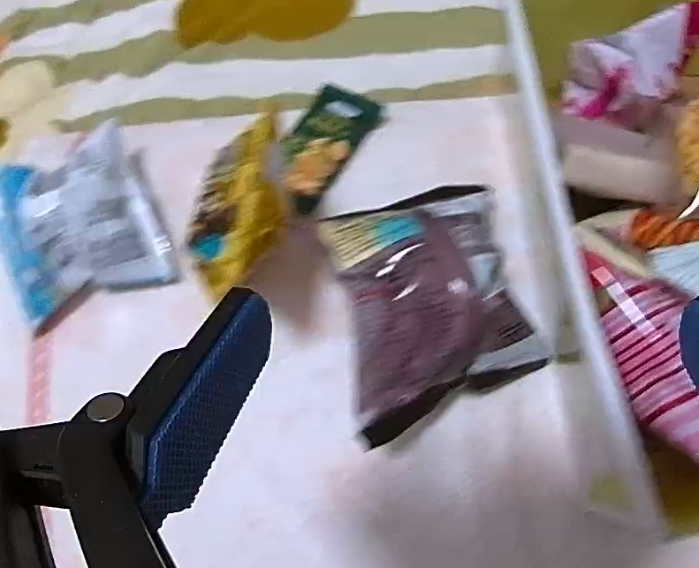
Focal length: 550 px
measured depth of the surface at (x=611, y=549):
25.2 cm
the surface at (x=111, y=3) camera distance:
70.0 cm
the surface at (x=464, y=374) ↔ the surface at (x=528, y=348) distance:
4.0 cm
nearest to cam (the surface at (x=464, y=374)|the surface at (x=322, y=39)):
the surface at (x=464, y=374)
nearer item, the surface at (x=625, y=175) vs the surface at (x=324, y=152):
the surface at (x=625, y=175)
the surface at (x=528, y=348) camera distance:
27.8 cm
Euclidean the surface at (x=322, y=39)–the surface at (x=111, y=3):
36.7 cm
